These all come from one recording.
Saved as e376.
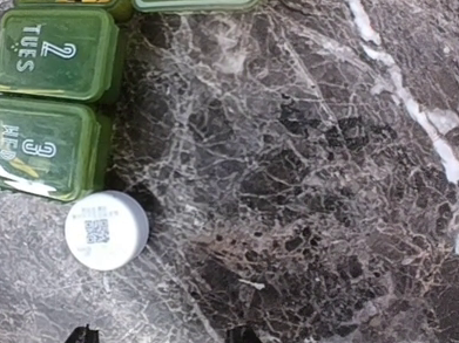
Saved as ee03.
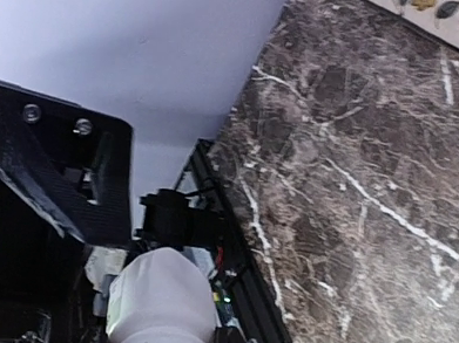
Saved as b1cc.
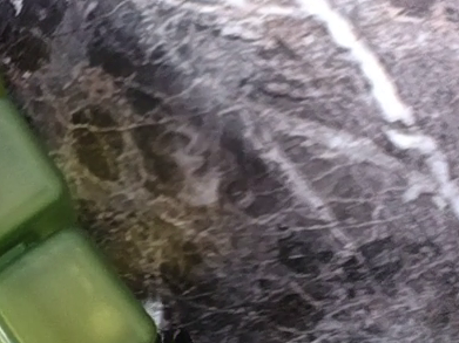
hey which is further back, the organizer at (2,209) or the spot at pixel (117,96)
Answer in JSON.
{"value": "spot at pixel (117,96)"}
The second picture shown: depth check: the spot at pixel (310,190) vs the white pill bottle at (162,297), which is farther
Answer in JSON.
{"value": "spot at pixel (310,190)"}
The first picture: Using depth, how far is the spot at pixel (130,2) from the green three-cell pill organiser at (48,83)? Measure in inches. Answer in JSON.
{"value_in": 1.4}
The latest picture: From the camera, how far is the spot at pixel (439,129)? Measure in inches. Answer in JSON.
{"value_in": 3.3}
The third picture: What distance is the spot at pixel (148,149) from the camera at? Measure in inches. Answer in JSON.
{"value_in": 3.7}
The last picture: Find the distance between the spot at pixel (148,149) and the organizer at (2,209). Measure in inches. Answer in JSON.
{"value_in": 1.6}
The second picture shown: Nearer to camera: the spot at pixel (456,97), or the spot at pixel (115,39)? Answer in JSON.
{"value": "spot at pixel (456,97)"}
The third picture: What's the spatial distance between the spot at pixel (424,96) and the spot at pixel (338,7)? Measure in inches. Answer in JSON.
{"value_in": 1.1}
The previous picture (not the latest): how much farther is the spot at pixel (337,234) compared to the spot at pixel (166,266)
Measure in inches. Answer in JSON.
{"value_in": 13.3}
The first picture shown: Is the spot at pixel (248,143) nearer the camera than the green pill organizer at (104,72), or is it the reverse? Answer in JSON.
{"value": "green pill organizer at (104,72)"}
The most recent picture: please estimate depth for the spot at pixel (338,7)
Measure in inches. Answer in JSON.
{"value_in": 3.3}
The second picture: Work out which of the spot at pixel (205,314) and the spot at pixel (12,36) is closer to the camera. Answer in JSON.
{"value": "spot at pixel (205,314)"}
